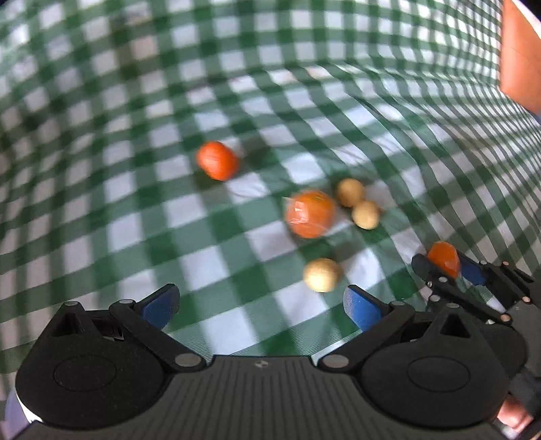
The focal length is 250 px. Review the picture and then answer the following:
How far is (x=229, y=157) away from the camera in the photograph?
21.6cm

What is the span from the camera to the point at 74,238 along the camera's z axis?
198mm

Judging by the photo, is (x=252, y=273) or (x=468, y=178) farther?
(x=468, y=178)

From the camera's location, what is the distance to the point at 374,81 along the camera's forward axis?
321 mm

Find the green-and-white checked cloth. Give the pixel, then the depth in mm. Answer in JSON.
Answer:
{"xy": [210, 244], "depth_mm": 203}

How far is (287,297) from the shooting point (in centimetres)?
18.3

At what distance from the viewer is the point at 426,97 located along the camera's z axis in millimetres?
340

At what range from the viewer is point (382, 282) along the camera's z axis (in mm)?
188

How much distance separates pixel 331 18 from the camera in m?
0.294

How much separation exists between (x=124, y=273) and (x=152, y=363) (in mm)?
160

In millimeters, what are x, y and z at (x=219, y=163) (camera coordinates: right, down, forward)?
(-39, -54, 213)

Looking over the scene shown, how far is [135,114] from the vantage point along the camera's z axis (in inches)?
11.11

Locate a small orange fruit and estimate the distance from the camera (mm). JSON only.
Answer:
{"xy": [218, 161], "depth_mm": 212}

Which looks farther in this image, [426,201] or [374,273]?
[426,201]

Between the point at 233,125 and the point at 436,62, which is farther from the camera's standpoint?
the point at 436,62

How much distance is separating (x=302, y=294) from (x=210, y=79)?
0.310 meters

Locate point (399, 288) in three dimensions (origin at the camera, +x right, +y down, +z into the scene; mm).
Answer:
(114, 53, 185)

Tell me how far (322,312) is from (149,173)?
8.14 inches

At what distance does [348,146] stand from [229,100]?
0.159 meters
